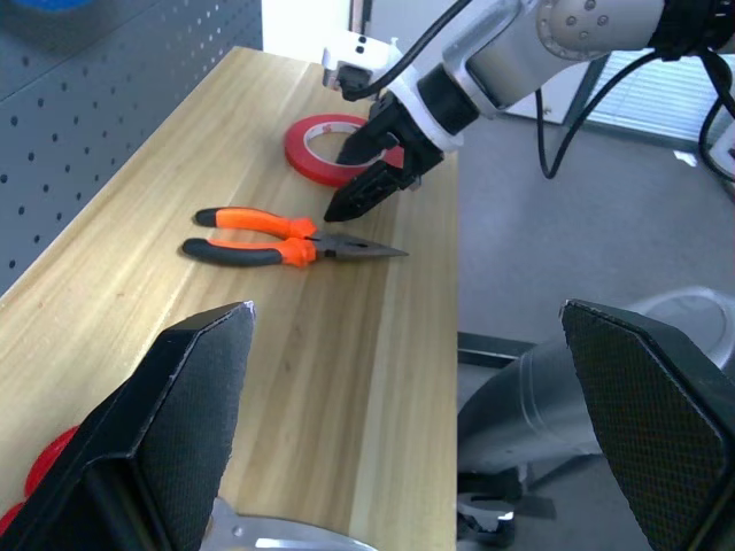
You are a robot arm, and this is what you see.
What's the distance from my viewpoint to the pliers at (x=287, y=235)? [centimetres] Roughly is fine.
35 cm
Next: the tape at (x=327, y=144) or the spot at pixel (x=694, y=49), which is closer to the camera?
The spot at pixel (x=694, y=49)
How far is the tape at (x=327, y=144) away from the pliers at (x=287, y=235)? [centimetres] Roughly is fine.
15 cm
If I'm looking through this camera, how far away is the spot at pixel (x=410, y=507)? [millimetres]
239 mm
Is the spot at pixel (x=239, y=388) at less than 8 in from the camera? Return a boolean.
True
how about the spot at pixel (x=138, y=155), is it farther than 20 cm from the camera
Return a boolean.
True
